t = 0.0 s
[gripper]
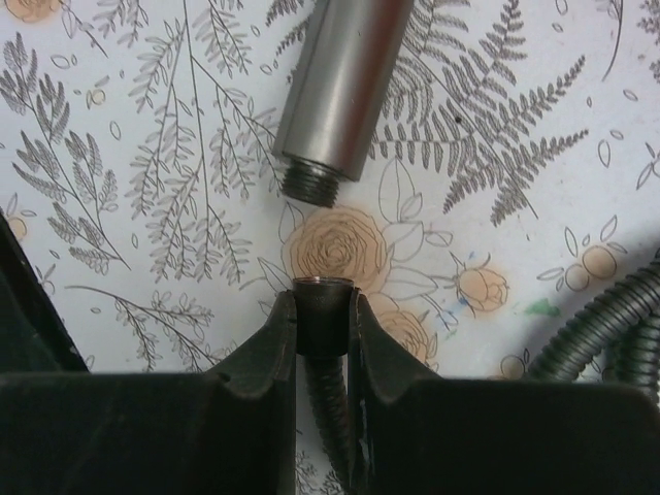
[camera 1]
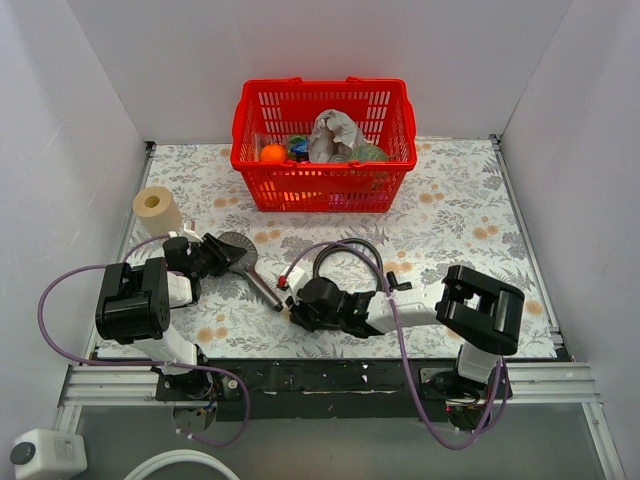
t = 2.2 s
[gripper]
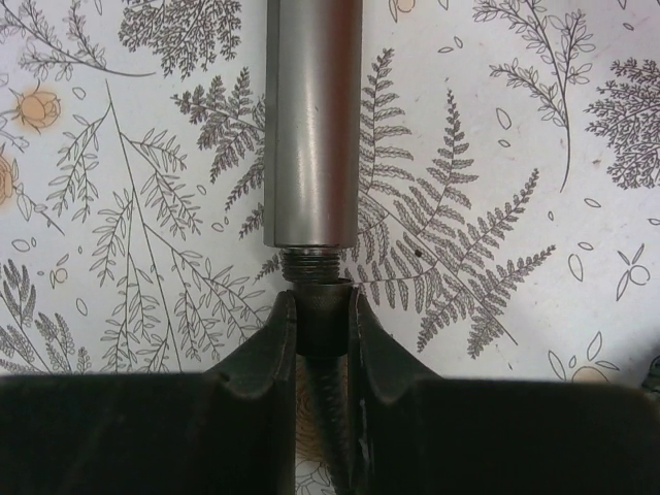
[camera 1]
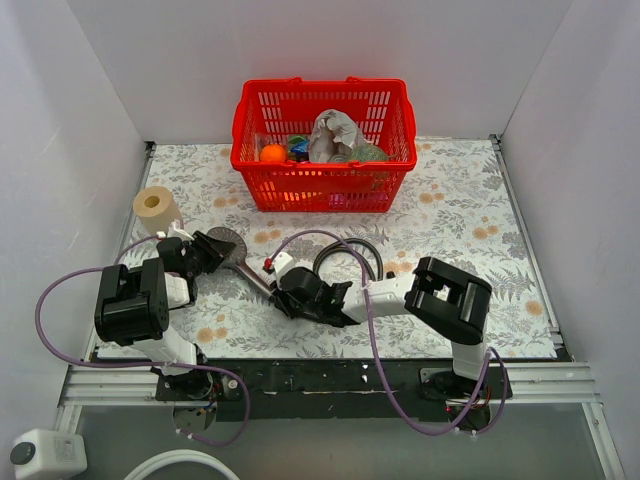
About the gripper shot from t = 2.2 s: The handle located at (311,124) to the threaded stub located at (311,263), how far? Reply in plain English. Straight-line distance, the handle located at (311,124) to the threaded stub located at (311,263): 4.4 centimeters.
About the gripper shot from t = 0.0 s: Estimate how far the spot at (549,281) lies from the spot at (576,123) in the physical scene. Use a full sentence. The estimated distance from the spot at (549,281) to the spot at (576,123) is 6.1 centimeters.
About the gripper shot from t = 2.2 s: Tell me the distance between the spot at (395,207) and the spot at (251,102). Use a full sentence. The vector from the spot at (395,207) to the spot at (251,102) has a length of 7.2 centimeters.
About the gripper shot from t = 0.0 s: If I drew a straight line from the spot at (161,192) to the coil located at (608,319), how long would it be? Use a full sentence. The Euclidean distance from the spot at (161,192) to the coil located at (608,319) measures 17.1 centimeters.
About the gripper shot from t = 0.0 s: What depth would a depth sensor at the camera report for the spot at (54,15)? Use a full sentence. Measured from the camera, the spot at (54,15) is 17.2 centimeters away.
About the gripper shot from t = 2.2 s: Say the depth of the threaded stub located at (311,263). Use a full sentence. The z-distance from the camera to the threaded stub located at (311,263) is 13.2 centimeters.
